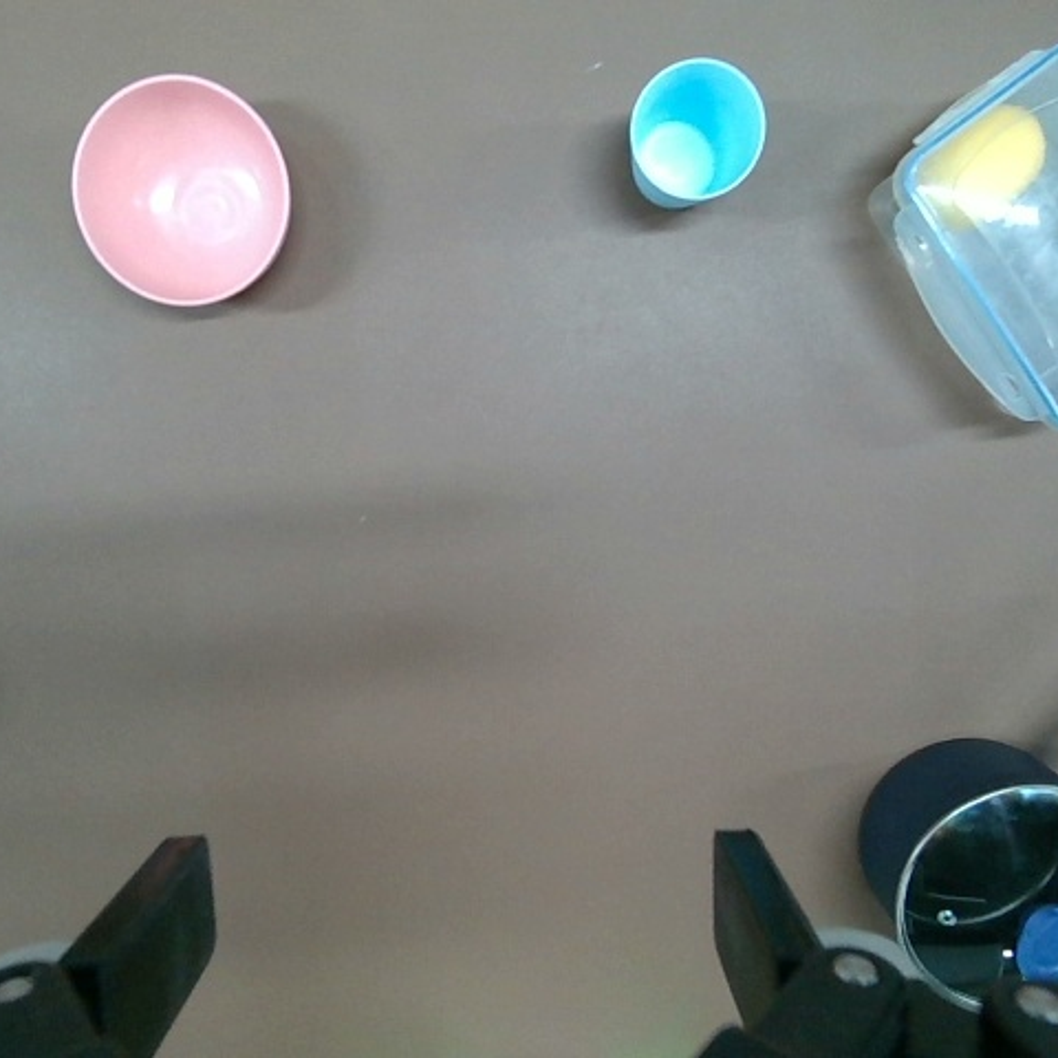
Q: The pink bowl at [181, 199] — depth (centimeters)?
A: The z-distance from the camera to the pink bowl at [181, 199] is 55.8 centimeters.
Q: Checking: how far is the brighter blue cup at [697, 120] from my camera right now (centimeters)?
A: The brighter blue cup at [697, 120] lies at roughly 53.8 centimeters from the camera.
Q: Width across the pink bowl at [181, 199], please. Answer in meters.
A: The width of the pink bowl at [181, 199] is 0.134 meters.
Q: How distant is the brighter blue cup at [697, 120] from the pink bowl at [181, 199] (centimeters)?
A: The pink bowl at [181, 199] and the brighter blue cup at [697, 120] sit about 33.9 centimeters from each other.
